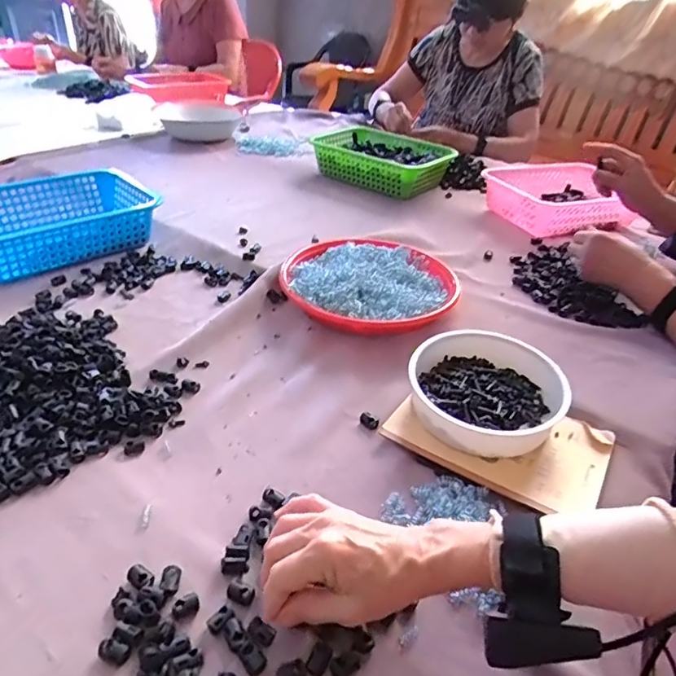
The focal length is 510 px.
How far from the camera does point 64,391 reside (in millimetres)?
544

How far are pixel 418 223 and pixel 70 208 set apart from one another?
648mm

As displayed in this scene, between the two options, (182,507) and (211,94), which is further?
(211,94)

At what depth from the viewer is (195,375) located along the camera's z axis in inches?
23.84

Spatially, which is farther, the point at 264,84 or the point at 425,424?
the point at 264,84

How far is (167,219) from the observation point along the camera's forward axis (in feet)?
3.023

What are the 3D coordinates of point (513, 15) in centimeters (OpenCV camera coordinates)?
(41.2, -75.9, 120.8)

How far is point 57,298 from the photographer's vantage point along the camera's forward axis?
71.9 cm

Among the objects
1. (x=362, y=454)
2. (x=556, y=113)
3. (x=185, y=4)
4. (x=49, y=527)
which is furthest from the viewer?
(x=556, y=113)

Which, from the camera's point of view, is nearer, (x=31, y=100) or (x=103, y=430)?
(x=103, y=430)

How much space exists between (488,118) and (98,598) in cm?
153.4

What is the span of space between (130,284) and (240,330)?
0.203m

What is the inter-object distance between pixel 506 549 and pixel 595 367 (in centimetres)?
40.7

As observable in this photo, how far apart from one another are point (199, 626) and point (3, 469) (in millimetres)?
242

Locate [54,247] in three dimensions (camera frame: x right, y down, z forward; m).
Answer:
(-0.423, -0.136, 0.769)

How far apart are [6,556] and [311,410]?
303 mm

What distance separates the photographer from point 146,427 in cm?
52.5

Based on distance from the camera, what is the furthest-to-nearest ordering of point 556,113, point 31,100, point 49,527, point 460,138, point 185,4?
point 556,113
point 185,4
point 31,100
point 460,138
point 49,527

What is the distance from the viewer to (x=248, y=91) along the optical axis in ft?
6.763

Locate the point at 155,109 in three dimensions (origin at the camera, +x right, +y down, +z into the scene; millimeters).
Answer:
(-491, -613, 1380)

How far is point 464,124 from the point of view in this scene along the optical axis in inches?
59.72

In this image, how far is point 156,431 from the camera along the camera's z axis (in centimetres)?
52.9

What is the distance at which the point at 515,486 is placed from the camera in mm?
486
